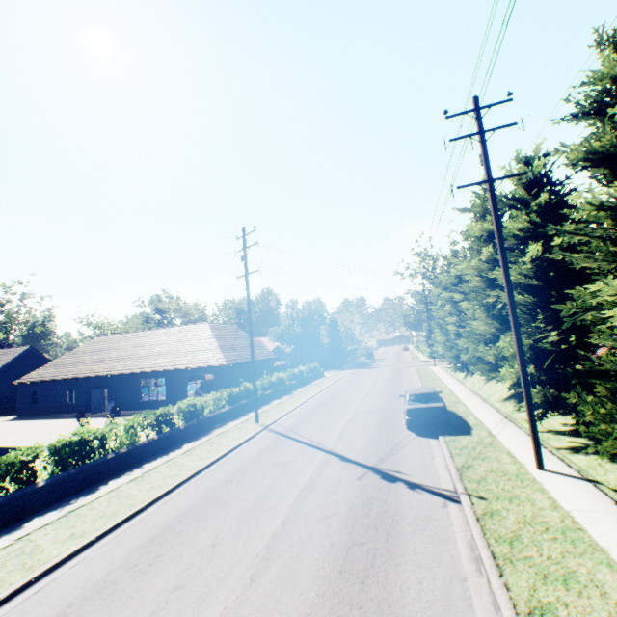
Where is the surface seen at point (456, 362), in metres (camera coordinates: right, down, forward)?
(13.41, 4.85, 27.95)

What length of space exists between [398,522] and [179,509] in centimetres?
608

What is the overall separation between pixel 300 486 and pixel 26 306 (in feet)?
246

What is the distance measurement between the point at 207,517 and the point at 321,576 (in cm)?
391

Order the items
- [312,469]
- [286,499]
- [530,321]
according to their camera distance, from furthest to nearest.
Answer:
1. [530,321]
2. [312,469]
3. [286,499]

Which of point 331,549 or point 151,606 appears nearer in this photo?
point 151,606

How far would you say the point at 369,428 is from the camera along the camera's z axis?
1518 centimetres

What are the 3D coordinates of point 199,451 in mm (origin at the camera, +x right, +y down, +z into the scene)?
(-4874, 6377, 13742)

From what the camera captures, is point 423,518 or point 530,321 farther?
point 530,321

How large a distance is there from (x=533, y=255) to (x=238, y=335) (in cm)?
2866

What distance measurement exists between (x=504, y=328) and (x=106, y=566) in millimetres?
18297

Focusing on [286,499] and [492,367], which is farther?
[492,367]

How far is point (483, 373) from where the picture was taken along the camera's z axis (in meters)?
16.7

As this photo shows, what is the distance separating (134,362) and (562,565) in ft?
106

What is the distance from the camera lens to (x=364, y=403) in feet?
70.3

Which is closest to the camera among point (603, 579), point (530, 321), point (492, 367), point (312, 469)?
point (603, 579)

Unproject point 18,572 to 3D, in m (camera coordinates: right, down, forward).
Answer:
(-6.16, 5.61, 6.56)

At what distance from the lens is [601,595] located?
469cm

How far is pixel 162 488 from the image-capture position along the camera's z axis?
10.2m

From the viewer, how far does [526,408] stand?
9.18 metres

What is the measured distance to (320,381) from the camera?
120ft

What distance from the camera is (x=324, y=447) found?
13.0 meters

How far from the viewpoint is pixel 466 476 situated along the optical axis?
895cm
